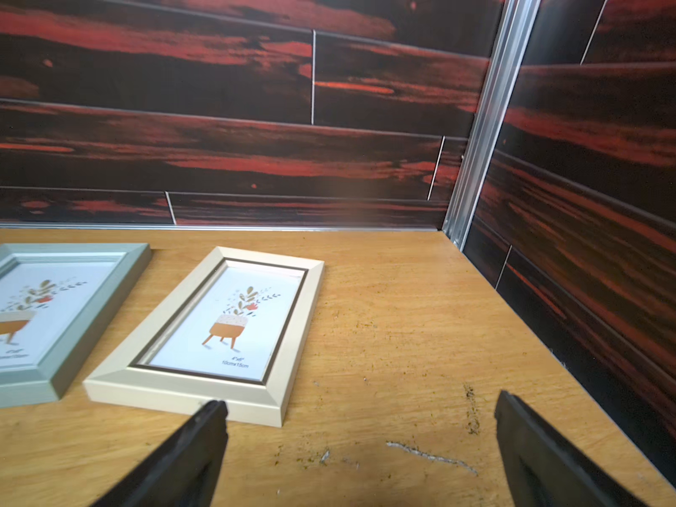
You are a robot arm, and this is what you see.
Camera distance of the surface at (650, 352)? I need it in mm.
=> Approximately 252 millimetres.
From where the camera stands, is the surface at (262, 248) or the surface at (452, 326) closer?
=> The surface at (452, 326).
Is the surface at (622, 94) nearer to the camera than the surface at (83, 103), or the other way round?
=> The surface at (622, 94).
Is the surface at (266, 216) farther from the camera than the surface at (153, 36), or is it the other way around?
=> The surface at (266, 216).
